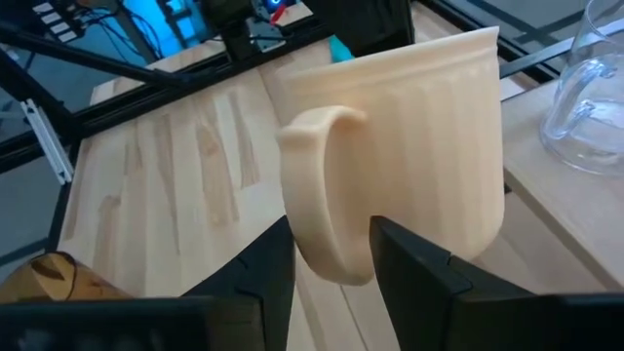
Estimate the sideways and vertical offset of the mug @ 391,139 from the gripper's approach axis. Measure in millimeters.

Right 16 millimeters; up 30 millimeters

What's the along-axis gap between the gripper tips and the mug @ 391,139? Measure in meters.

0.007 meters

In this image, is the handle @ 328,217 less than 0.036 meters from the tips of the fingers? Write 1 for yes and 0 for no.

1

